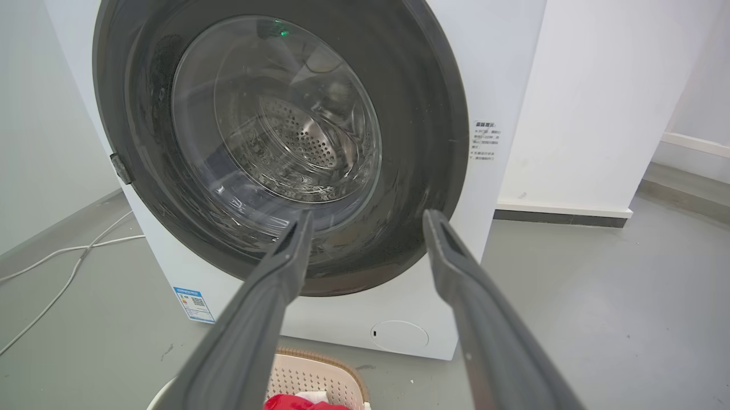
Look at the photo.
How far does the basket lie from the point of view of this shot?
50.8 centimetres.

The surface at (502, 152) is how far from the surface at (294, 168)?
31.0 centimetres.

